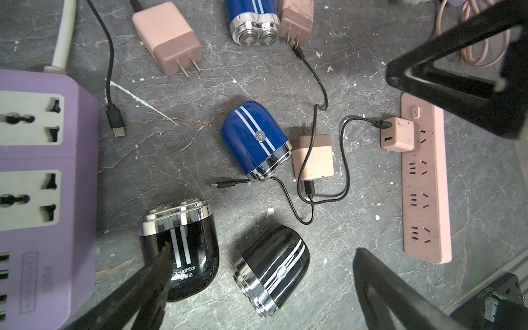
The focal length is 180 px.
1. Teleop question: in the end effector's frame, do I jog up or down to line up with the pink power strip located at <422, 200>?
down
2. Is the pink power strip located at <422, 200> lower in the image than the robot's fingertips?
no
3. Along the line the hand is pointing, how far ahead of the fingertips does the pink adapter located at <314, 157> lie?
4.6 in
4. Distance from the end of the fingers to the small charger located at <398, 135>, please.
9.9 in
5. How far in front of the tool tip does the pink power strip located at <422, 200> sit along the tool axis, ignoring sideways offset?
5.4 in
